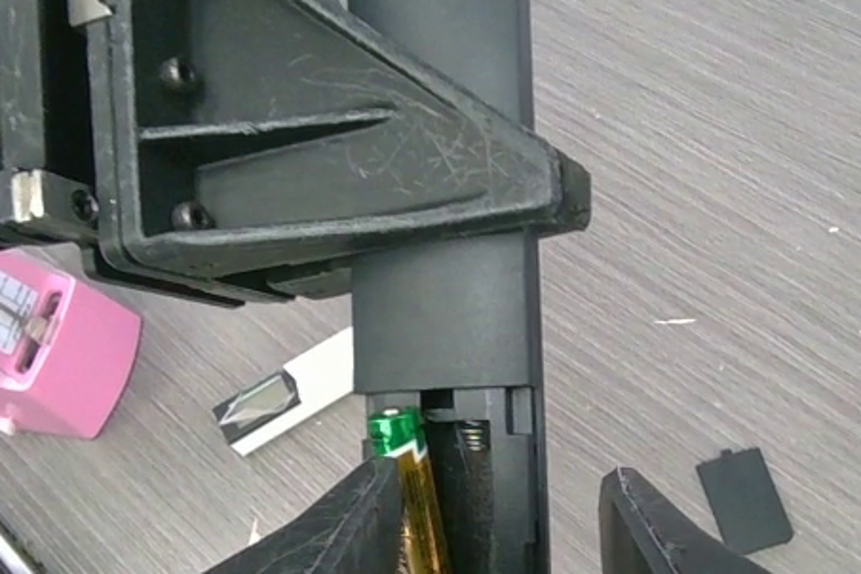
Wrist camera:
**Question:** The pink box at (8, 356) vs. the black remote control: which is closer to the gripper fingertips?
**Answer:** the black remote control

**Question:** Which direction, right or left, would a robot push the small black battery cover at (747, 498) to get it to the black remote control?
**Answer:** left

**Question:** To drag the small black battery cover at (747, 498) across to the black remote control, does it go up or down in the image?
**Answer:** up

